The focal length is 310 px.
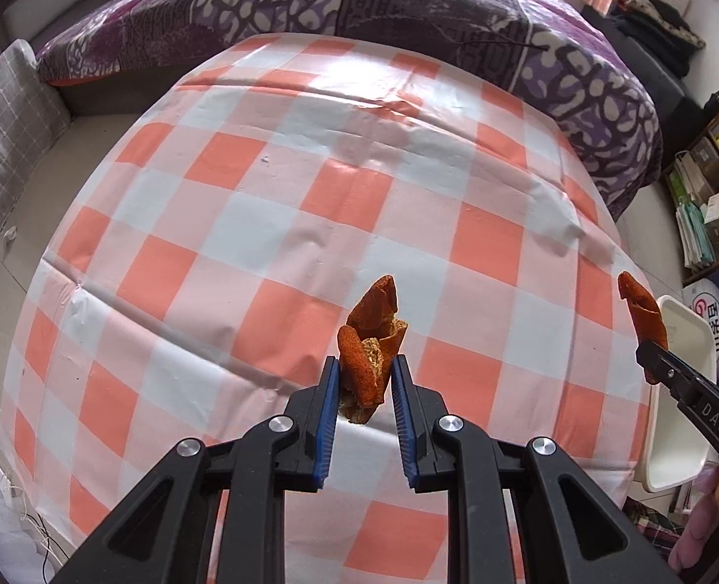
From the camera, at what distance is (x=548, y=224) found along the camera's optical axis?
221 mm

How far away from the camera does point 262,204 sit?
8.43 inches

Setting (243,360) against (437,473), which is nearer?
(437,473)

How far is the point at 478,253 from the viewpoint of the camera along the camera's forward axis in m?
0.214

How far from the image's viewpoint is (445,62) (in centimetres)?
31.9

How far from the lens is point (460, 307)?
0.654 ft

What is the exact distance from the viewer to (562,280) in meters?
0.210

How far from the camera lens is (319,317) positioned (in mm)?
192

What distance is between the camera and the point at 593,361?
191mm

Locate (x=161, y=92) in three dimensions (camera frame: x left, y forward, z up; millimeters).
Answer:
(485, 507, 485)

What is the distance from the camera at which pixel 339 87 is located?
0.252 m

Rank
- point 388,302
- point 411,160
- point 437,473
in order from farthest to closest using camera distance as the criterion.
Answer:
1. point 411,160
2. point 388,302
3. point 437,473

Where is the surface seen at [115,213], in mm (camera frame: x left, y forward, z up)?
(221, 204, 70)

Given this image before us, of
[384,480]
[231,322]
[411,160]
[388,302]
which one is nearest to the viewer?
[388,302]

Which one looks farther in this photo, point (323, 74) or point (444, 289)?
point (323, 74)

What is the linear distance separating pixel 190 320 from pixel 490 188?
25.1 cm

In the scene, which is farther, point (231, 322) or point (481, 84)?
point (481, 84)

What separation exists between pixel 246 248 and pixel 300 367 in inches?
3.56

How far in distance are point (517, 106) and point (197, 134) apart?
36.4 cm

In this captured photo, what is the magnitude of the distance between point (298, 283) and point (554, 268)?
0.657ft

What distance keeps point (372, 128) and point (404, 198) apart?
75 millimetres

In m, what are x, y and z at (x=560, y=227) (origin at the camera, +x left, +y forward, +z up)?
(-0.173, 0.219, 0.056)

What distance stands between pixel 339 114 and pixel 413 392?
0.797 feet
